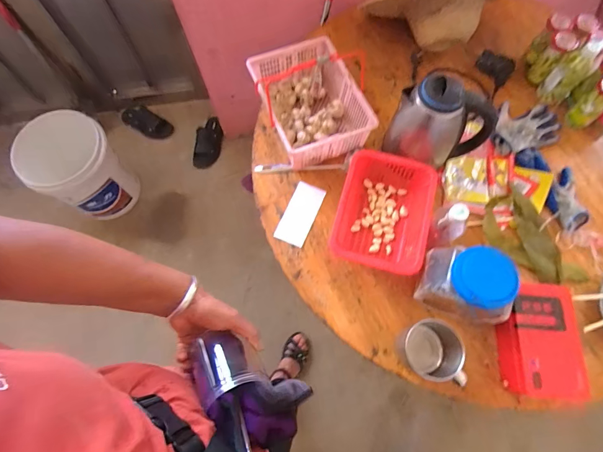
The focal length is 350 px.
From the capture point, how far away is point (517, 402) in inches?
26.31

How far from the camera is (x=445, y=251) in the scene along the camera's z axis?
654mm

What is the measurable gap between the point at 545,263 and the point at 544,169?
22.4 centimetres

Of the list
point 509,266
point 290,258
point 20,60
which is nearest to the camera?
point 509,266

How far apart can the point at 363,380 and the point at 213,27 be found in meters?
1.287

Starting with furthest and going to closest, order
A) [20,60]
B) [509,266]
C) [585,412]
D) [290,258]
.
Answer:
[20,60] → [585,412] → [290,258] → [509,266]

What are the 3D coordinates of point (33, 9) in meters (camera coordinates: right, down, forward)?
(-0.976, -0.788, 1.265)

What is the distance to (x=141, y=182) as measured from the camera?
1.605 meters

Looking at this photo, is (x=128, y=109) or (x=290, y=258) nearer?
(x=290, y=258)

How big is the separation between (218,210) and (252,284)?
1.150ft

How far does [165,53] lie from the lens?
1.507 meters

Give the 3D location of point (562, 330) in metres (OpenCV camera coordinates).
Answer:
(0.485, 0.194, 0.646)

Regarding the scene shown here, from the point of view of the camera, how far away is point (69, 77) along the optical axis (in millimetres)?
1500

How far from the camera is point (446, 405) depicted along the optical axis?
1.232 m

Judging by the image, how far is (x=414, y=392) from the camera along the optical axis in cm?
125.4

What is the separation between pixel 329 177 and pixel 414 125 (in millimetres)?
225

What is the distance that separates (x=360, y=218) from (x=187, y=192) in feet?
3.292

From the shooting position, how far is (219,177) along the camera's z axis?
1.534 meters

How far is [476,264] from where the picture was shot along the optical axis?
23.99 inches

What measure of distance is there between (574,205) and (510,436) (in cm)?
85.8

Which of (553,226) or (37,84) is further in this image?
(37,84)

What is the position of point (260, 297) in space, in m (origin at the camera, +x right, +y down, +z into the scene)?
(-0.176, 0.303, 1.483)

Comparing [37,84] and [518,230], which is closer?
[518,230]
